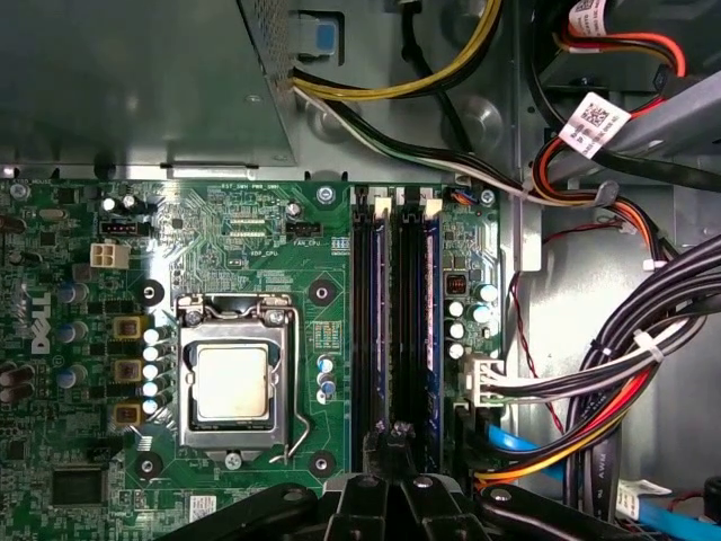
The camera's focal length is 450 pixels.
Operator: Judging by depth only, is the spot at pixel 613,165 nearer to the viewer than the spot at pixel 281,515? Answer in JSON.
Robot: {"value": false}
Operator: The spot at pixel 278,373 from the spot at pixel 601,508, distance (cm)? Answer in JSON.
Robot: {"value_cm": 12.7}
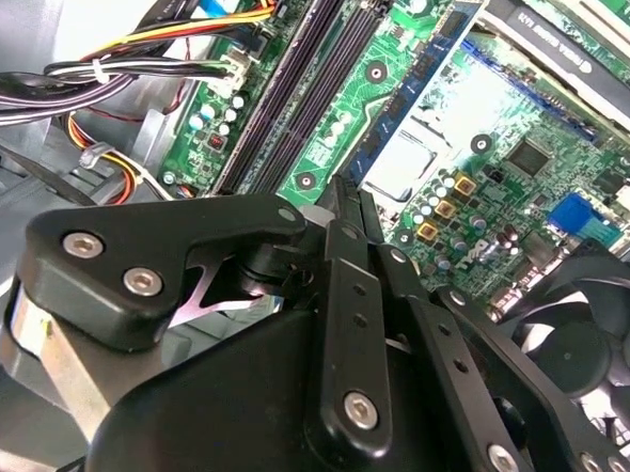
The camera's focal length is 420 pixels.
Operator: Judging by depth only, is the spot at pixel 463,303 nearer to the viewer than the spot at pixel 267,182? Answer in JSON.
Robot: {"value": true}
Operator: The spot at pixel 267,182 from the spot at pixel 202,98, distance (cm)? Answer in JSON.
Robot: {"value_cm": 6.0}
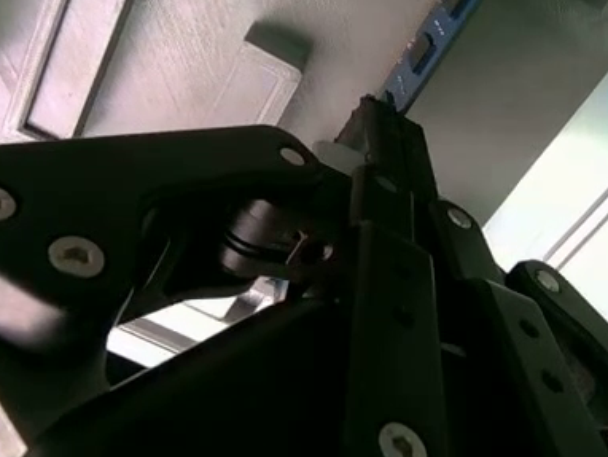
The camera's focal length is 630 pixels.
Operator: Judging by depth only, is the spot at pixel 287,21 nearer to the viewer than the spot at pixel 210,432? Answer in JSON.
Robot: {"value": false}
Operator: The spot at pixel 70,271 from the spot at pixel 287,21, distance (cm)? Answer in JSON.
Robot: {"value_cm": 10.9}
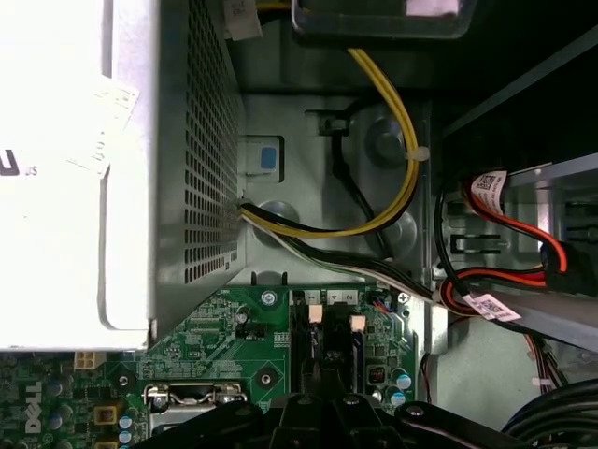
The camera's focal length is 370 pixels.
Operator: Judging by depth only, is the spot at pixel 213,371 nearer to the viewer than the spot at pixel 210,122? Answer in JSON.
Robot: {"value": false}
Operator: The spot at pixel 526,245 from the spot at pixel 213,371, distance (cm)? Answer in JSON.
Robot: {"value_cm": 18.9}
